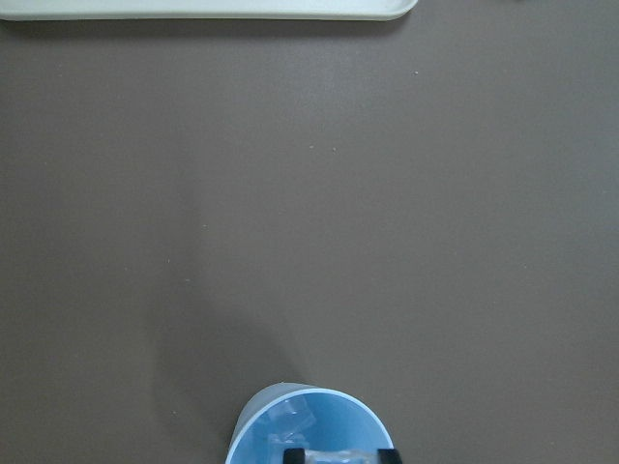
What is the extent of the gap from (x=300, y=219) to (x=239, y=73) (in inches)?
4.17

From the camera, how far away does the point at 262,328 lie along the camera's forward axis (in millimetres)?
278

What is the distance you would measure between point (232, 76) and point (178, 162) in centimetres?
6.9

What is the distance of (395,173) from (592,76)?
0.20 m

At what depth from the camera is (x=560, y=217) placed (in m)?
0.34

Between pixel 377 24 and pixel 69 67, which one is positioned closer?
pixel 69 67

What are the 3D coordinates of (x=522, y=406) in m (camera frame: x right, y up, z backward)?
(0.145, -0.118, -0.307)

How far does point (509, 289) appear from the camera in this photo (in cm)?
31.8

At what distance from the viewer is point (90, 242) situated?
26.5cm

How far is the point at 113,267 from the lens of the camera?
10.45 inches

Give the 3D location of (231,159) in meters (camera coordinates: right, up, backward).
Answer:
(-0.050, 0.049, -0.290)

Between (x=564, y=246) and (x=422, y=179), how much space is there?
0.12 meters

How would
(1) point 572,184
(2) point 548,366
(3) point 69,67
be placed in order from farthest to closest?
(1) point 572,184 > (2) point 548,366 > (3) point 69,67

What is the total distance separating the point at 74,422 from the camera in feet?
0.82

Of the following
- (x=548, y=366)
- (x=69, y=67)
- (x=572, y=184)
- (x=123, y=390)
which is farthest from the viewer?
(x=572, y=184)

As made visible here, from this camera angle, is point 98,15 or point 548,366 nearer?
point 98,15

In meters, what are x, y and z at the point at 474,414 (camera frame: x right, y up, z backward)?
(0.109, -0.119, -0.298)

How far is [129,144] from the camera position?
10.95 inches

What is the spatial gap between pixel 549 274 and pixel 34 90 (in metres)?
0.36

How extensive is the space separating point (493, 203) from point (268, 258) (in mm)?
169

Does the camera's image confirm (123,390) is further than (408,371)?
No

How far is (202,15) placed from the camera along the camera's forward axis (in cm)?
29.7

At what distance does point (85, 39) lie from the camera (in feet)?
0.93
